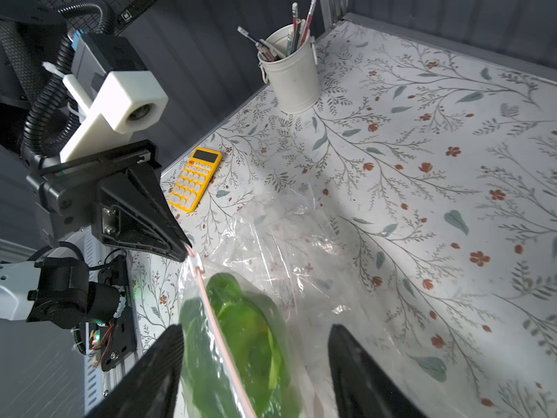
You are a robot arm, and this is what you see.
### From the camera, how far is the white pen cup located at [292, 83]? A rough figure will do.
around 0.43 m

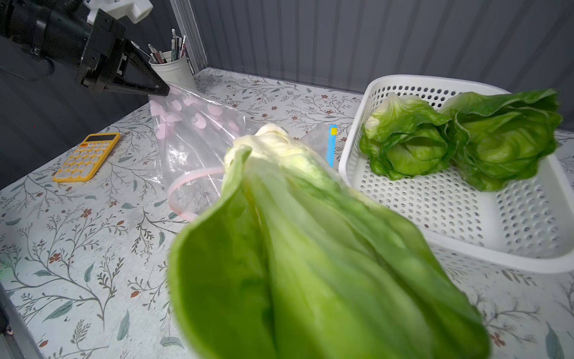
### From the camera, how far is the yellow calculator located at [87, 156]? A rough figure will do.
around 0.46 m

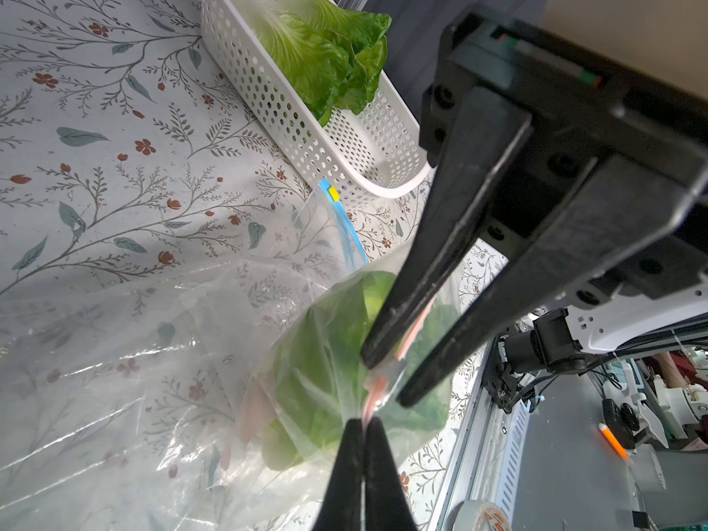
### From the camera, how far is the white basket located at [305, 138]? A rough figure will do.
around 0.35 m

